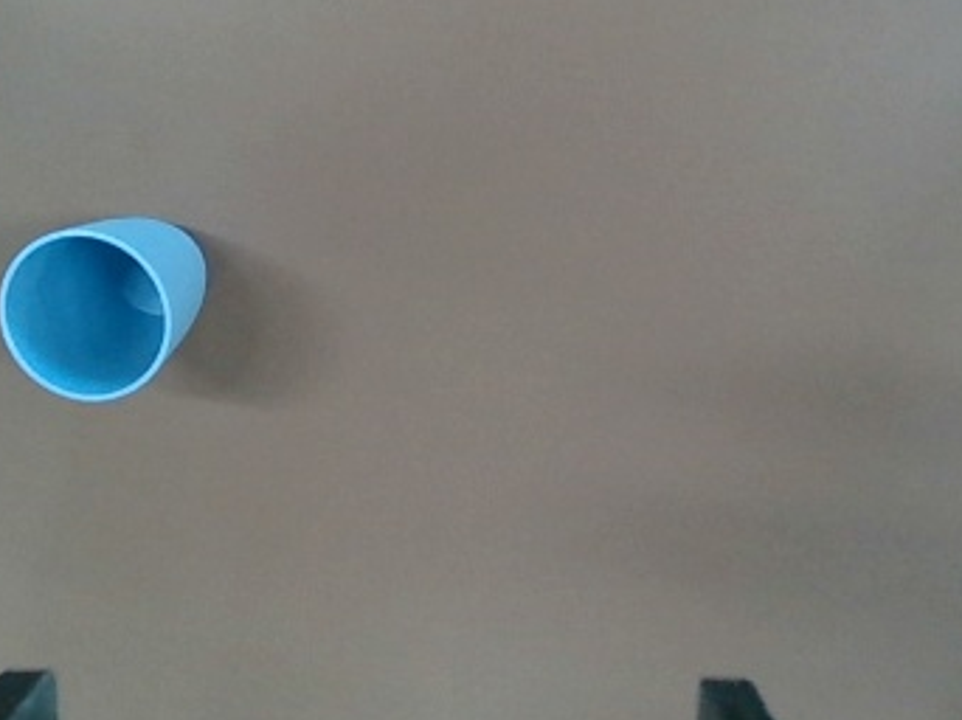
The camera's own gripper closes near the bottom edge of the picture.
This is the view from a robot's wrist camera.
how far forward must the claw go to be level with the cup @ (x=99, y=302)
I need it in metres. Approximately 0.404 m.
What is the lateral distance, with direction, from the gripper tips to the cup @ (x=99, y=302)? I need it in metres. Should be 0.171 m left.
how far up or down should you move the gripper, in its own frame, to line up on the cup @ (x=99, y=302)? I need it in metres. The cup @ (x=99, y=302) is 0.016 m up.
